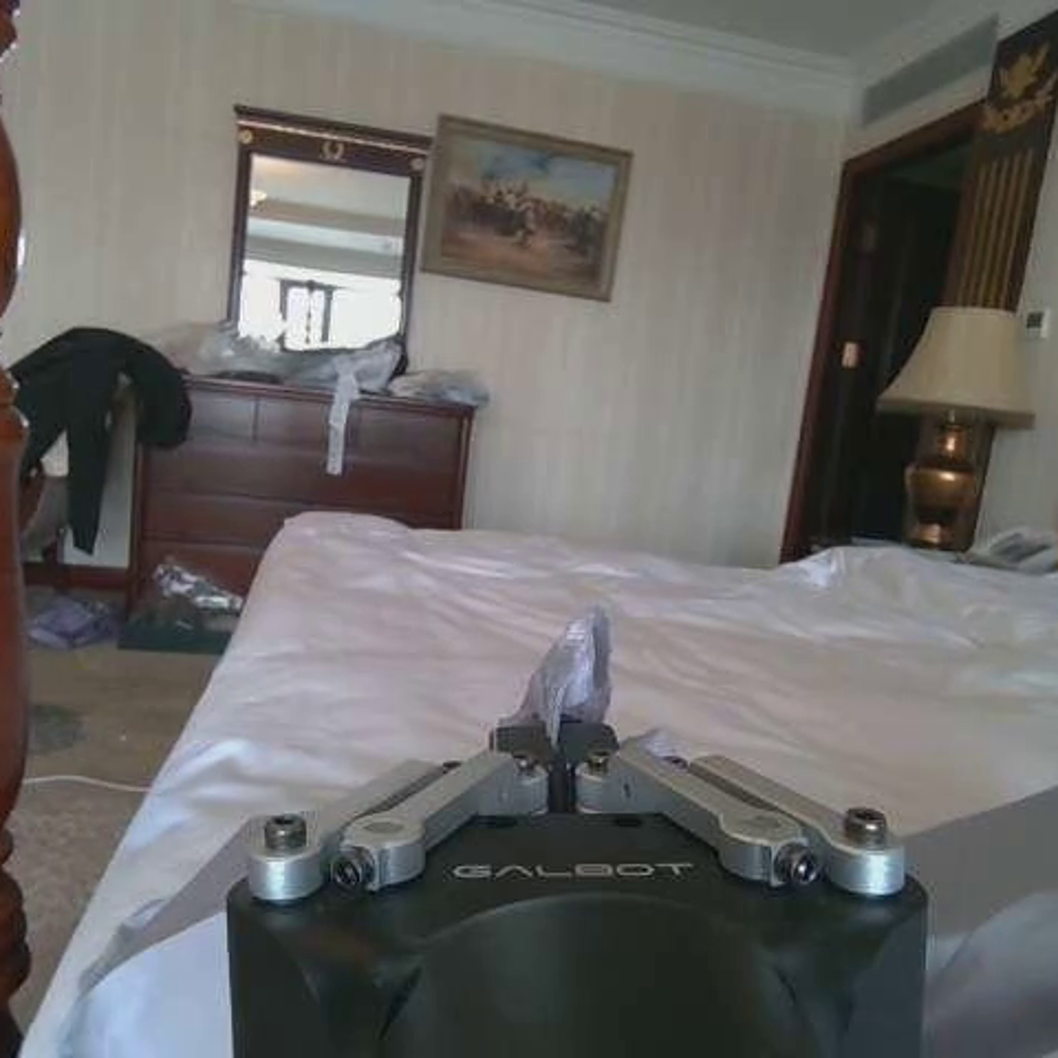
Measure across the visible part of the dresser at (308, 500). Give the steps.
Real size ~ 115.3 cm
Opposite edges: (136, 491), (461, 509)
Apparent size = sqrt((461 - 136)**2 + (509 - 491)**2) = 325 px
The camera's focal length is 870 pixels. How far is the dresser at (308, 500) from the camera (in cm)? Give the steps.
Depth = focal length * real size / apparent size = 870 * 115.3 / 325 = 308.6 cm
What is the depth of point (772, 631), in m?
1.243
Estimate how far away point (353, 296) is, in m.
3.470
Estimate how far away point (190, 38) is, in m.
3.255
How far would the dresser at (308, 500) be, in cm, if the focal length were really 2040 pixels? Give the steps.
Depth = focal length * real size / apparent size = 2040 * 115.3 / 325 = 723.7 cm
